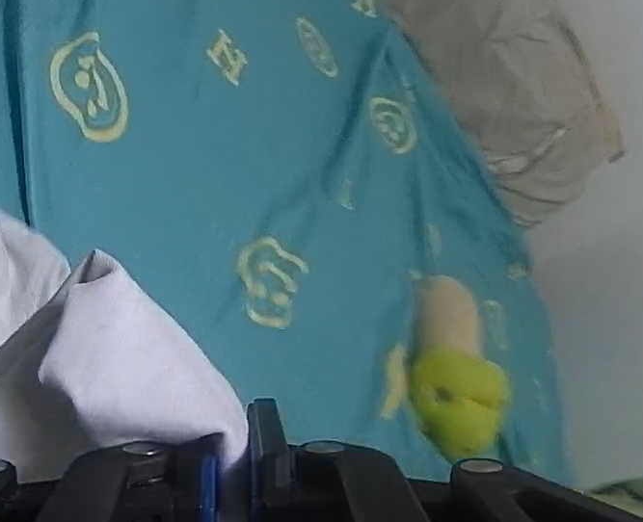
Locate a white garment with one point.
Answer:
(72, 353)

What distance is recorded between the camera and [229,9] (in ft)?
2.244

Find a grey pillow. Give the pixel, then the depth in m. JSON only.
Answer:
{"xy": [477, 7], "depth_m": 1.066}

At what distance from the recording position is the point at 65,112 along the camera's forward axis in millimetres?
433

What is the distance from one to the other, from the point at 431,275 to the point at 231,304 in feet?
1.307

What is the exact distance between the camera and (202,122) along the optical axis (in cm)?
57.1

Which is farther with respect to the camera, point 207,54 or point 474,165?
point 474,165

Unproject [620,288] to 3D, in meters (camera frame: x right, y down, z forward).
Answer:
(0.636, 0.061, 1.441)

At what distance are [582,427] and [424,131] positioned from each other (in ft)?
2.088

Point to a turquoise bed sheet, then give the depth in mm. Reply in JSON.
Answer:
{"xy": [188, 113], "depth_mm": 561}

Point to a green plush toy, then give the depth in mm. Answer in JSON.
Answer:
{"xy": [458, 392], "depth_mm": 702}

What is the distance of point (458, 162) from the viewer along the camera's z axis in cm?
111.5

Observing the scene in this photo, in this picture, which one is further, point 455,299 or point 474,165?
point 474,165

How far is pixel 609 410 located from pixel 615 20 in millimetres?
726

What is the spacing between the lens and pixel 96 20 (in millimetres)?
496

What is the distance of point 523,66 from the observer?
111.7cm

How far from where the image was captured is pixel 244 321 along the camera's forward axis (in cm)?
52.3

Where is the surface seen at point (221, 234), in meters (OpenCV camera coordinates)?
(-0.075, -0.020, 0.542)

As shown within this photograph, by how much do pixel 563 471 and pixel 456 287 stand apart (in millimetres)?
526

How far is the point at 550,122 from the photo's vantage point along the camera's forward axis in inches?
45.74

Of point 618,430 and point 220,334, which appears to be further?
point 618,430
